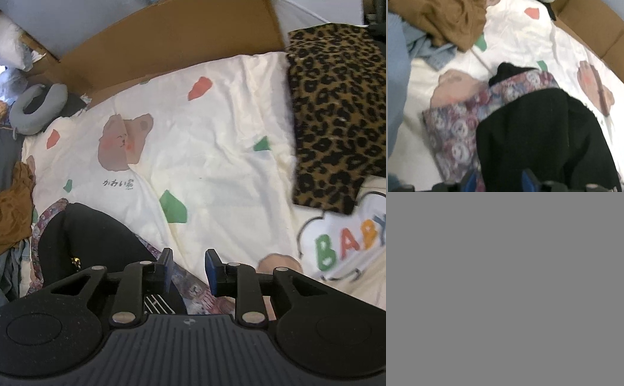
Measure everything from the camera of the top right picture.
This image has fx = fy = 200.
[INFO] the white patterned bedsheet at (527, 32) depth: 683mm
[INFO] the spot at pixel (403, 130) depth: 352mm
[INFO] distance to the spot at pixel (623, 153) minus distance to the spot at pixel (414, 178): 238mm
[INFO] the spot at pixel (607, 1) depth value: 747mm
[INFO] the spot at pixel (453, 72) distance from viewpoint: 483mm
[INFO] the spot at pixel (466, 26) depth value: 534mm
[INFO] lens-to-spot at pixel (401, 29) distance: 320mm
